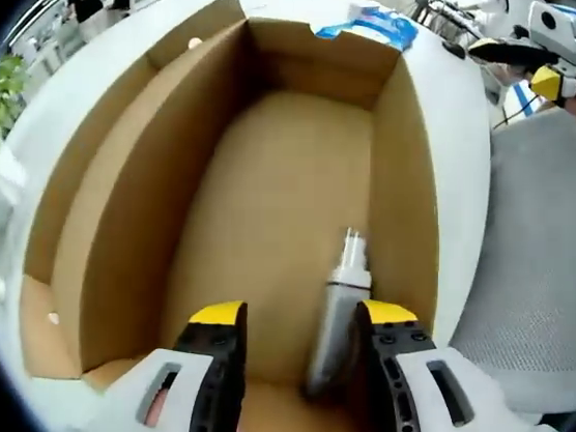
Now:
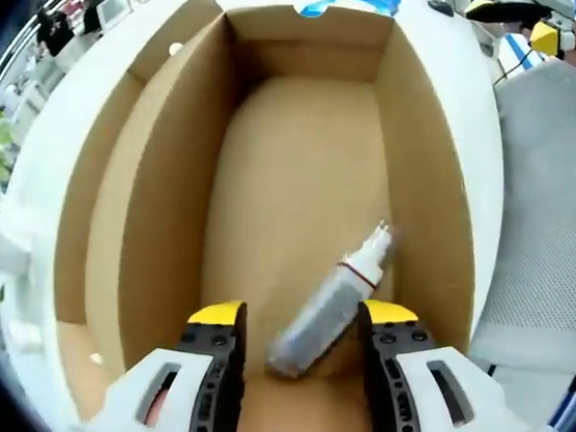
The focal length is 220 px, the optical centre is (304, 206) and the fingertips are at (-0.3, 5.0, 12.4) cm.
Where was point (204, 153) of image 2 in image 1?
[200, 148]
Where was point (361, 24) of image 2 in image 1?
[369, 52]
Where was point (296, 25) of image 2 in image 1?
[310, 44]
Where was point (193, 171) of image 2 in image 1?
[186, 162]
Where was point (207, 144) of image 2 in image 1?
[205, 139]
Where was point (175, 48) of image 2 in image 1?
[194, 42]
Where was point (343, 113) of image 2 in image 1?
[338, 134]
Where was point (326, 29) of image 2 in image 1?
[337, 52]
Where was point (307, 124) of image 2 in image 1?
[302, 138]
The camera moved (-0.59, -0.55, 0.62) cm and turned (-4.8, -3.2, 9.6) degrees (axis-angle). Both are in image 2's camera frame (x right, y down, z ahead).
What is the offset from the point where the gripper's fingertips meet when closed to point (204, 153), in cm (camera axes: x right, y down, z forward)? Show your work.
Match in image 1: (200, 148)
Lens distortion: too large to triangulate
Estimated depth ≈ 15.1 cm
Right of the camera ≈ -7.6 cm
Down from the camera ≈ -4.0 cm
From the fingertips = (right, down, depth) - fingertips = (-7.6, -4.0, 15.1) - (-0.3, 5.0, 12.4) = (-7.3, -9.0, 2.7) cm
If I closed now, would that point be between the fingertips? no
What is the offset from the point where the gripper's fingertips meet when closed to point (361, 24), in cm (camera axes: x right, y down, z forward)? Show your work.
Match in image 1: (369, 52)
Lens distortion: too large to triangulate
Estimated depth ≈ 13.7 cm
Right of the camera ≈ 4.9 cm
Down from the camera ≈ -15.8 cm
From the fingertips = (right, down, depth) - fingertips = (4.9, -15.8, 13.7) - (-0.3, 5.0, 12.4) = (5.2, -20.8, 1.3) cm
If I closed now, would that point be between the fingertips? no
